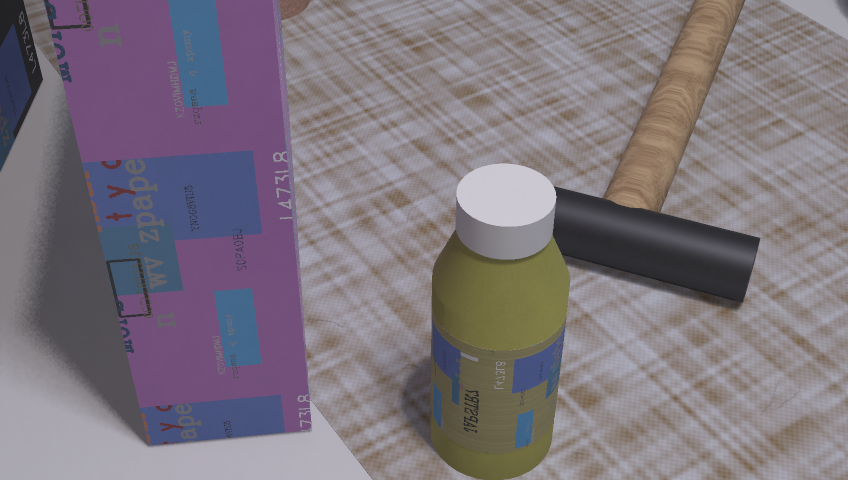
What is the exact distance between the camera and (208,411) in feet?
1.367

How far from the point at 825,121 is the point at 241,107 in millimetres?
344

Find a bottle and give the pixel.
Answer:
(498, 325)

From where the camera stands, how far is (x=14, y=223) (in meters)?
0.517

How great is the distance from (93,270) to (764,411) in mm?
273

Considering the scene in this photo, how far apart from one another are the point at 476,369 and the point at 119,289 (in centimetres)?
11.5

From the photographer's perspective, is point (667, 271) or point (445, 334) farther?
point (667, 271)

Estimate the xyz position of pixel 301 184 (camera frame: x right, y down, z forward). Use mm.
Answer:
(-55, -25, 537)

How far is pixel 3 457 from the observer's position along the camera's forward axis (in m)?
0.422

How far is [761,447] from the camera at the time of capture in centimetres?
42.6

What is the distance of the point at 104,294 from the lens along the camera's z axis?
484 millimetres

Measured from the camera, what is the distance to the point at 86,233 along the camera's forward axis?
1.681 ft

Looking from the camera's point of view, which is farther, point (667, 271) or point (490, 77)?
point (490, 77)

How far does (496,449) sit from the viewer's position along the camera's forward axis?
0.403 metres

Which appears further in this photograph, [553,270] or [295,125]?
[295,125]

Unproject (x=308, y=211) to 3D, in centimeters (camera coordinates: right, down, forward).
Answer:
(-5.1, -1.3, 52.3)

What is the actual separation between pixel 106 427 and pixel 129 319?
0.068 m

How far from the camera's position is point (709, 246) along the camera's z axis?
0.469 metres
